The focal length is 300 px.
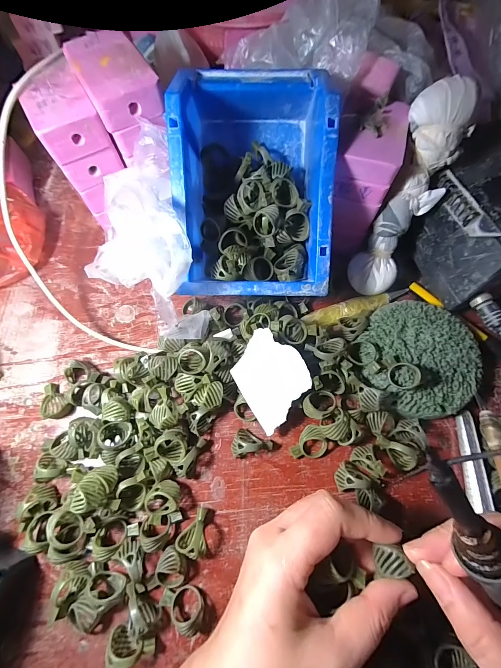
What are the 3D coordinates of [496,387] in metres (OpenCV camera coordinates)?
(0.224, 0.049, 0.272)

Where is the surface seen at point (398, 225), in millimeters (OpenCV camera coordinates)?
(128, -94, 260)

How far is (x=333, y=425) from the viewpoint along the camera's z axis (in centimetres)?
23.7

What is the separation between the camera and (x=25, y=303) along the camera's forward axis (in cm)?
30.8

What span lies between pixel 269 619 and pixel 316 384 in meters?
0.144

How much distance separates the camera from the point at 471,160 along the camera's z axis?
0.254m

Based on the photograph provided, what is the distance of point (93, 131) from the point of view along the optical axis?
24.2 cm

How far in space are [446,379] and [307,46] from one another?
306 millimetres

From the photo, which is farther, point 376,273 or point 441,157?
point 376,273

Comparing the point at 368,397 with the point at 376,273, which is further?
the point at 376,273

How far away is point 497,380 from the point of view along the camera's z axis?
0.275 m

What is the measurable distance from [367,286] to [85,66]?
294 mm

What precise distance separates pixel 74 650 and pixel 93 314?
0.867 ft

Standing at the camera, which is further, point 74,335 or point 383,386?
point 74,335

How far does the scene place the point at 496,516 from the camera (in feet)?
0.512

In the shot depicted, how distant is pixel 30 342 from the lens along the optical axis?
0.295 meters

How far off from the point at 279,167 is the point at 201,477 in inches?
10.74

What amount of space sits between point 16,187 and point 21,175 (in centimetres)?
3.1

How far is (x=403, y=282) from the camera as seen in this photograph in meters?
0.300

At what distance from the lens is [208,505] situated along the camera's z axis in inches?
9.56

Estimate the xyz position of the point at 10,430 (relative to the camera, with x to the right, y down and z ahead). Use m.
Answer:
(-0.213, 0.086, 0.266)
